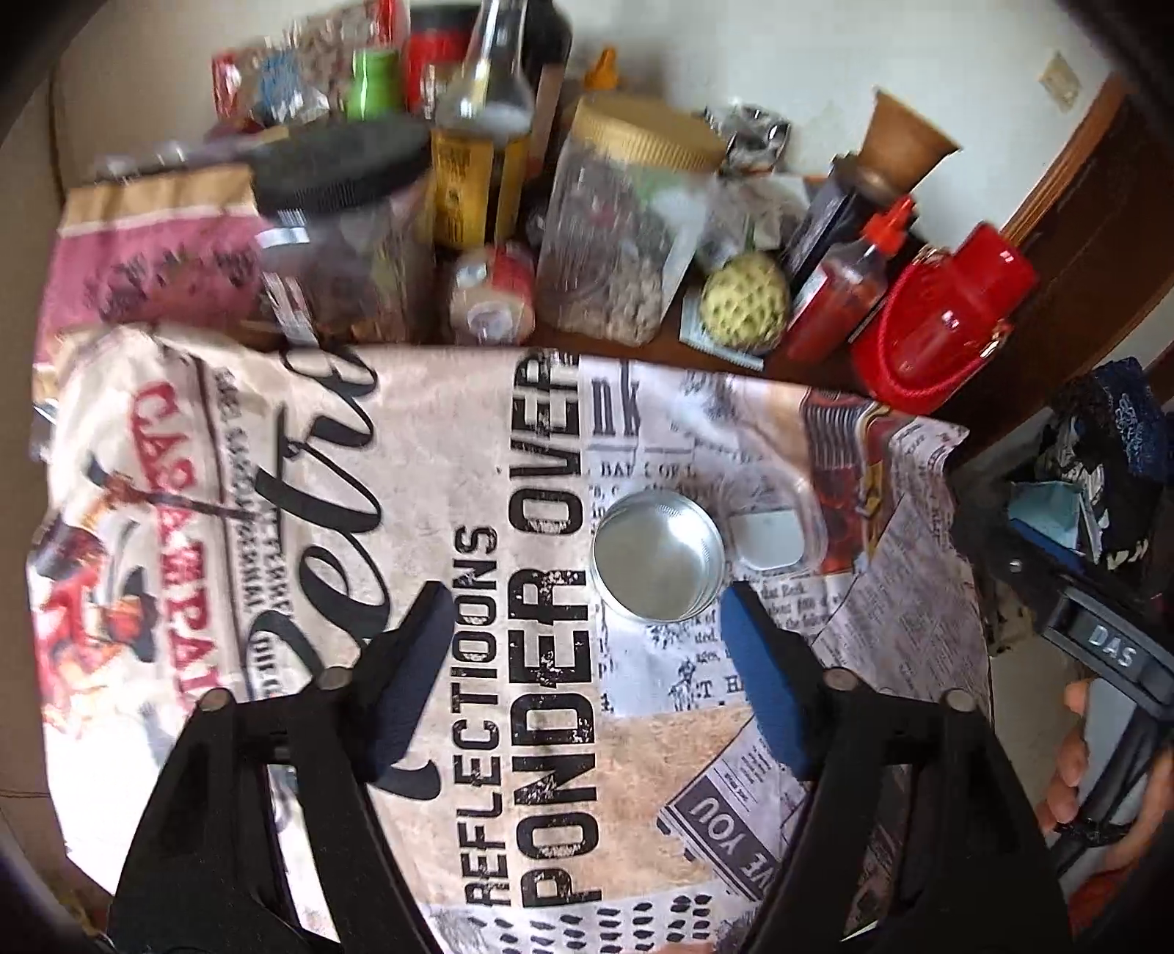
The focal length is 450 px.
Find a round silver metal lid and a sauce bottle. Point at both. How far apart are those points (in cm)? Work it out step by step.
Round silver metal lid: at (658, 558), depth ≈ 23.4 cm
Sauce bottle: at (845, 286), depth ≈ 28.2 cm
Offset in the image plane ≈ 24.5 cm
Depth offset = 28.2 − 23.4 = 4.8 cm
Total distance = √(offset in the image plane² + depth offset²) = √(24.5² + 4.8²) = 25.0 cm
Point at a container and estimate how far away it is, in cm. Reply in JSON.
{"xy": [637, 164], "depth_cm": 19.1}
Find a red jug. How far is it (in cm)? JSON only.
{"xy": [939, 326], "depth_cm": 24.8}
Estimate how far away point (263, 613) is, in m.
0.18
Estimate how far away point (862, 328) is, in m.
0.31
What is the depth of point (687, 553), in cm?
23.8
